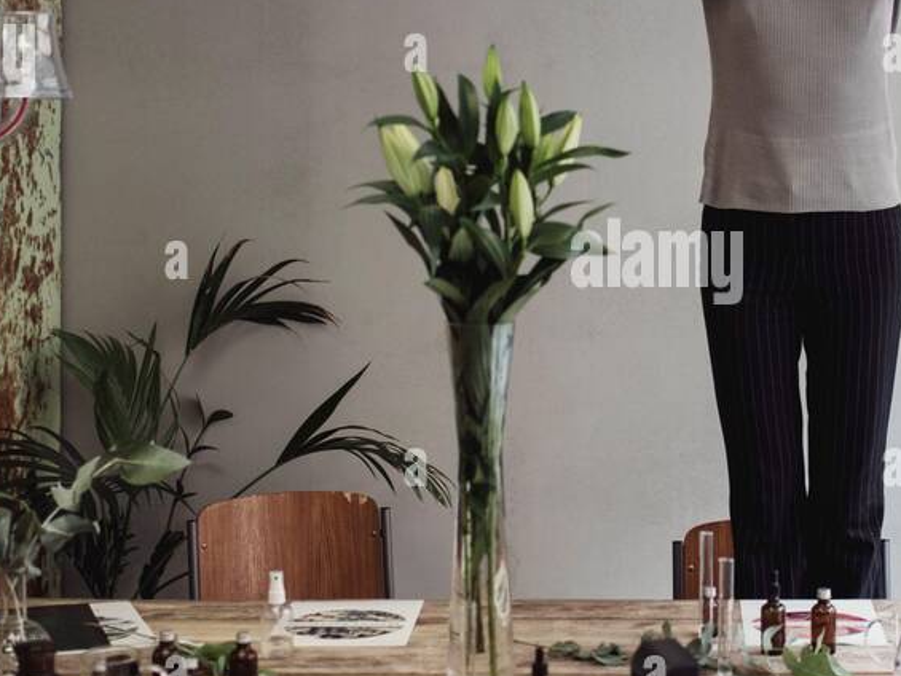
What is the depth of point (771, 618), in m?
2.47
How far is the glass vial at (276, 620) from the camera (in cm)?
255.5
